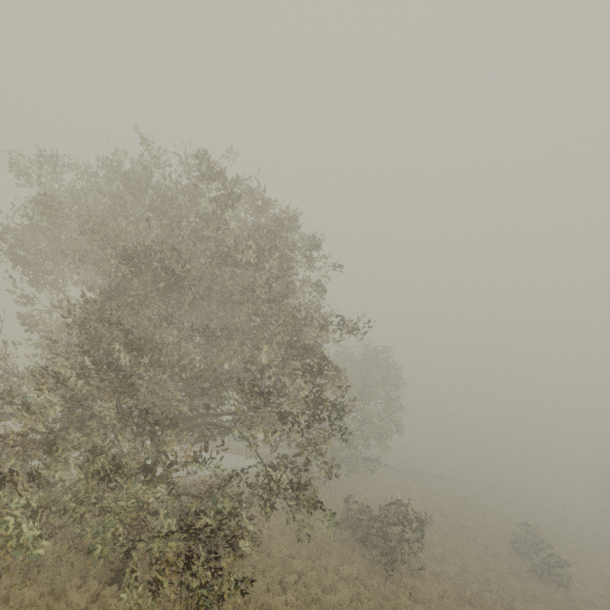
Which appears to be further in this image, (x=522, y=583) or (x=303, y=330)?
(x=522, y=583)

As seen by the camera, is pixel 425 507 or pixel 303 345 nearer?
pixel 303 345

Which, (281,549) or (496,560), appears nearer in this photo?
(281,549)

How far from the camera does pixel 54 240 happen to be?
11922 mm

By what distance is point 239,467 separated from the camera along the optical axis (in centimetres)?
2762

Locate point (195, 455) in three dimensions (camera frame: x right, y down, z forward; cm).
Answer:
(-325, 448, 909)

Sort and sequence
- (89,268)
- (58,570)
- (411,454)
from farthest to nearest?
(411,454), (89,268), (58,570)

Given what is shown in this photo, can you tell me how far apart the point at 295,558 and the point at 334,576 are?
2.17 m

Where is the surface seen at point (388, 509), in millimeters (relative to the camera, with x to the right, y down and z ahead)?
(5033, 12338, 18406)

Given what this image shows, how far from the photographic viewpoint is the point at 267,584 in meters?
13.0

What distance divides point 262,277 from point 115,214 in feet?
21.1

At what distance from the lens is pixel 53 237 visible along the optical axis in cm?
1156

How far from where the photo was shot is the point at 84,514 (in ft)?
31.1

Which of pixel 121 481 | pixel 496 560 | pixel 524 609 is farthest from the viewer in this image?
pixel 496 560

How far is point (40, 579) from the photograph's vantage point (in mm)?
9922

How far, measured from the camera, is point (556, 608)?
1795 centimetres

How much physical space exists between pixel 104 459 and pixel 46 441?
1400 mm
